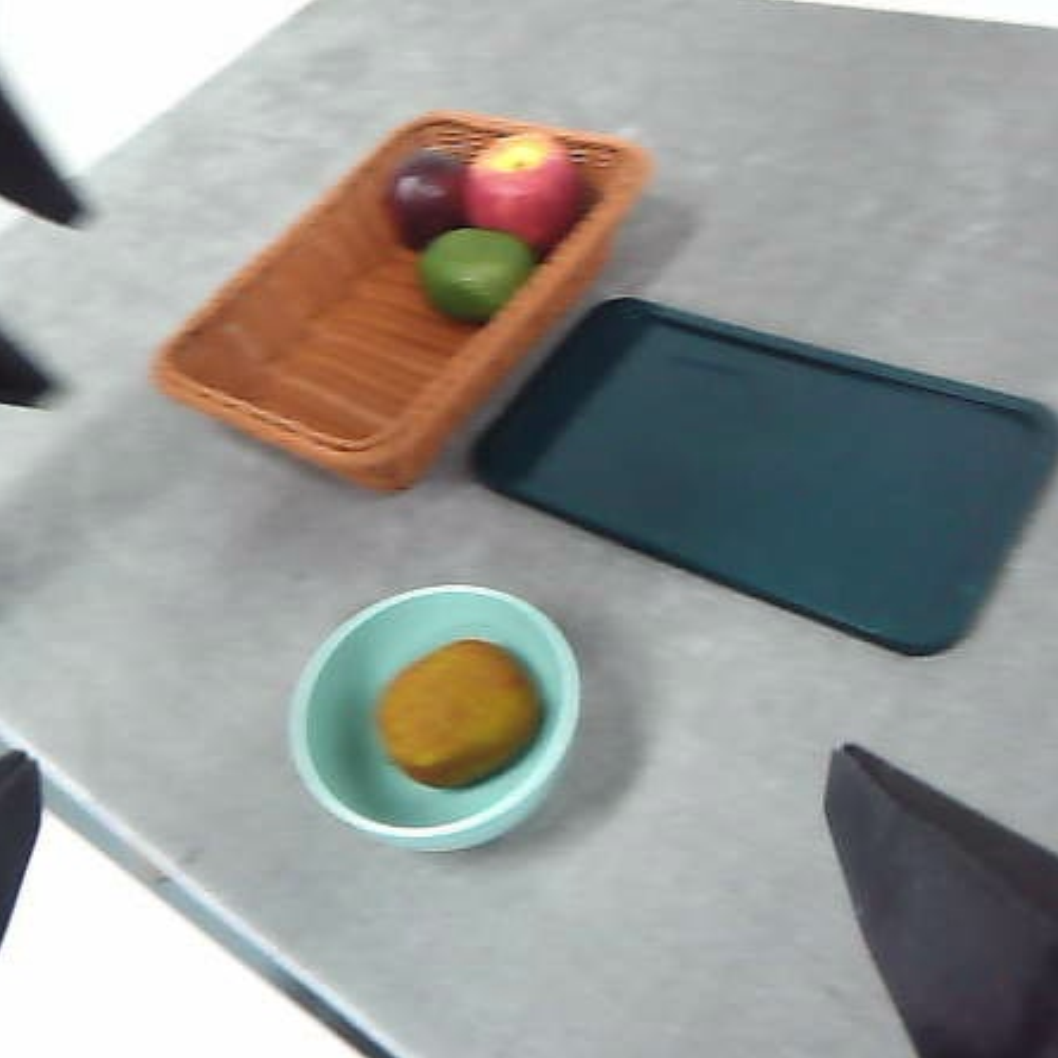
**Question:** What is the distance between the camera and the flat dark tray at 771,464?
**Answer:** Approx. 55.5cm.

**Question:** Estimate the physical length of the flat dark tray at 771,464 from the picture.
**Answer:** Approx. 27.0cm.

